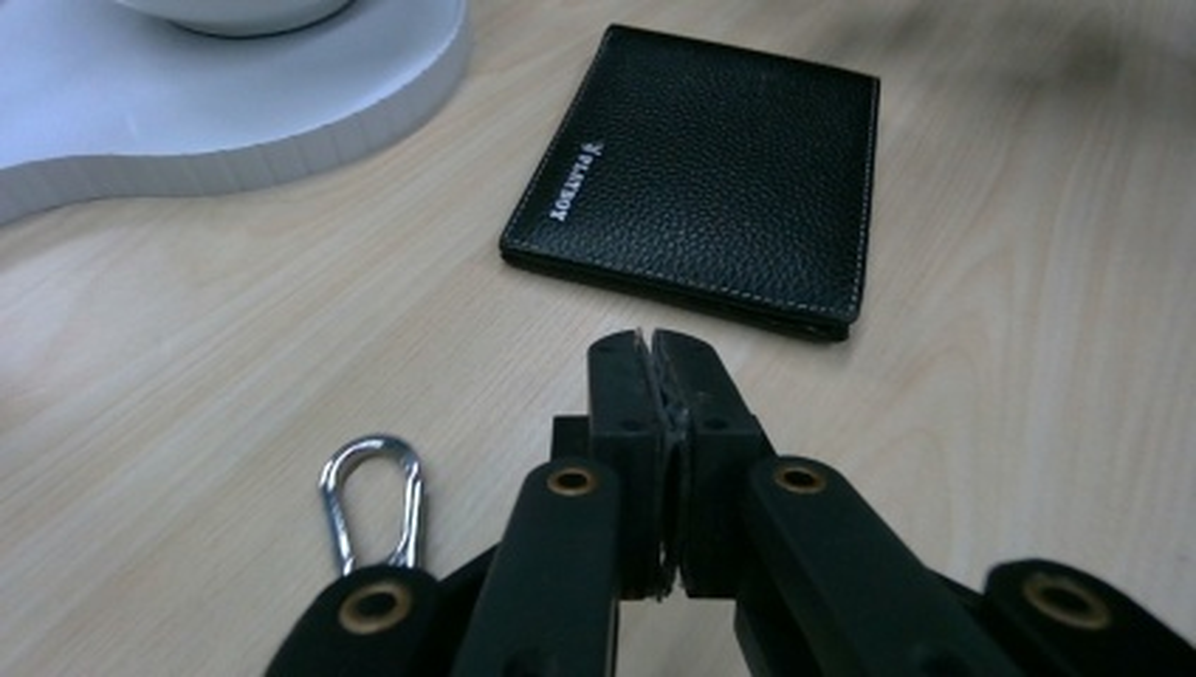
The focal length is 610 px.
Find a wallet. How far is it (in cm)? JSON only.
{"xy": [695, 204], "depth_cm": 17.7}
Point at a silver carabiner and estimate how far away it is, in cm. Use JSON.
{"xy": [379, 444], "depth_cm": 14.0}
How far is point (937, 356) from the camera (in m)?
0.166
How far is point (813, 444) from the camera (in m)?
0.148
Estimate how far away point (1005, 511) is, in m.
0.140
